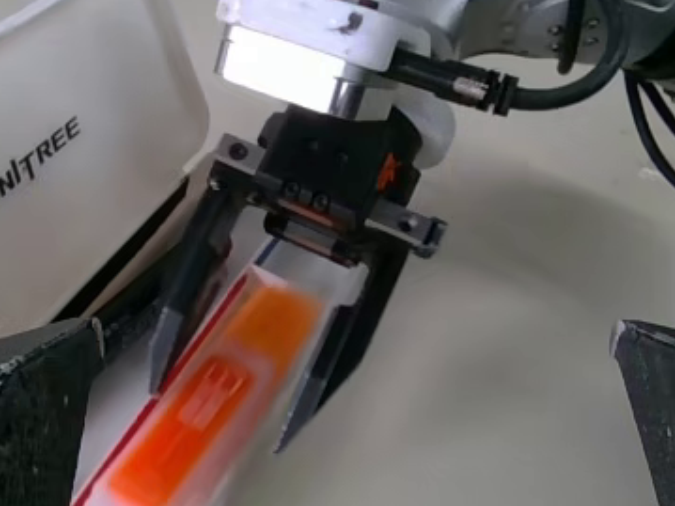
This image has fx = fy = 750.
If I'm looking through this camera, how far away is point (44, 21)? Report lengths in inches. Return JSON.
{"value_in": 10.3}
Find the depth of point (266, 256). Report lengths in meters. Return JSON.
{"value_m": 0.324}
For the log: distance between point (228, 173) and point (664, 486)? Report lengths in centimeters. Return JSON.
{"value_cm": 18.3}
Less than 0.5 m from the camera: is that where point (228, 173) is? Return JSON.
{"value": true}
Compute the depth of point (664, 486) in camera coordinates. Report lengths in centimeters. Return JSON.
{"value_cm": 9.0}
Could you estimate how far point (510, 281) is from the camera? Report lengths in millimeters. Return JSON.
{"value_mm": 362}
